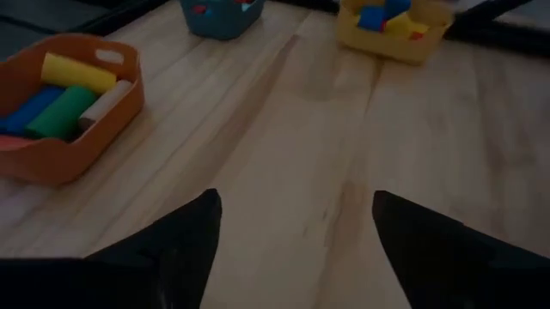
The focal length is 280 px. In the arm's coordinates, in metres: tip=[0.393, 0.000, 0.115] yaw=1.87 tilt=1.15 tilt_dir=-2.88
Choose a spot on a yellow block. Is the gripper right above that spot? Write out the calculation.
Yellow block: pixel (65, 73)
Spot straight below the gripper: (277, 301)
Error right in the image ≈ -0.212 m
Error up in the image ≈ 0.184 m
Image right, in the arm's axes = (cos(yaw), sin(yaw)) = (cos(1.87), sin(1.87)) = (-0.295, 0.956)
Image up, in the arm's axes = (-sin(yaw), cos(yaw)) = (-0.956, -0.295)
Move = error right × image right + error up × image up = -0.212 × (-0.295, 0.956) + 0.184 × (-0.956, -0.295) = (-0.113, -0.257) m
New position = tip + move = (0.393, 0.000) + (-0.113, -0.257) = (0.280, -0.257) m
Distance to move = √((-0.113)² + (-0.257)²) = 0.281 m
Lined up (within 0.02 m)? 0.281 ≥ 0.02, so no
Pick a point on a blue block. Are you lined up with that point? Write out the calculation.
Blue block: pixel (371, 20)
Spot straight below the gripper: (277, 301)
Error right in the image ≈ 0.123 m
Error up in the image ≈ 0.344 m
Image right, in the arm's axes = (cos(yaw), sin(yaw)) = (cos(1.87), sin(1.87)) = (-0.295, 0.956)
Image up, in the arm's axes = (-sin(yaw), cos(yaw)) = (-0.956, -0.295)
Move = error right × image right + error up × image up = 0.123 × (-0.295, 0.956) + 0.344 × (-0.956, -0.295) = (-0.365, 0.016) m
New position = tip + move = (0.393, 0.000) + (-0.365, 0.016) = (0.028, 0.016) m
Distance to move = √((-0.365)² + 0.016²) = 0.365 m
Lined up (within 0.02 m)? 0.365 ≥ 0.02, so no
